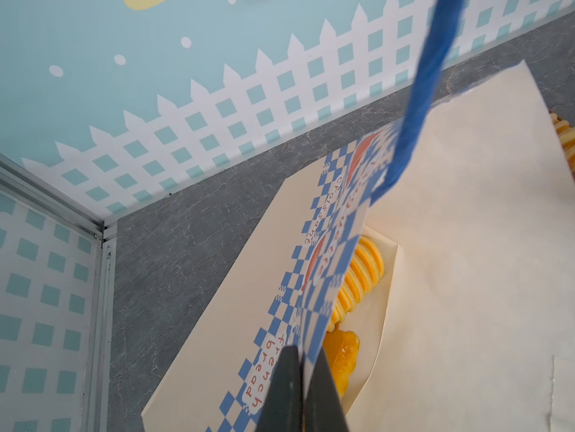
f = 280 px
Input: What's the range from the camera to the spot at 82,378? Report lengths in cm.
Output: The depth is 48.0 centimetres.
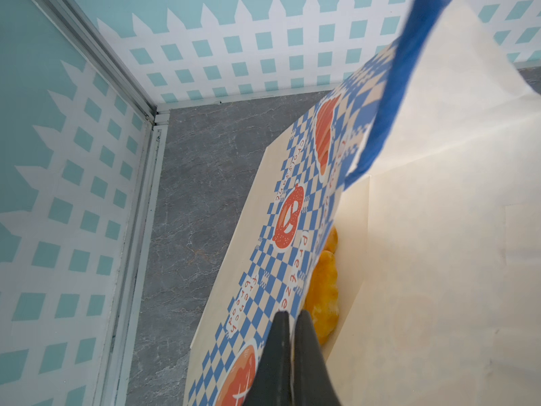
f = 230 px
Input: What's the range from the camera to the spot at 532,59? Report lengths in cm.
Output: The depth is 45.1 centimetres.
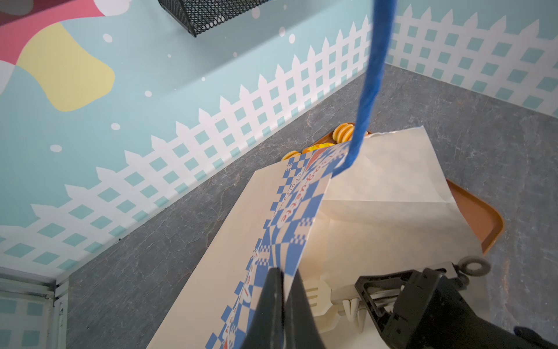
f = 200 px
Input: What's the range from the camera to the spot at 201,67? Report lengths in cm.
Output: The depth is 42.9 centimetres.
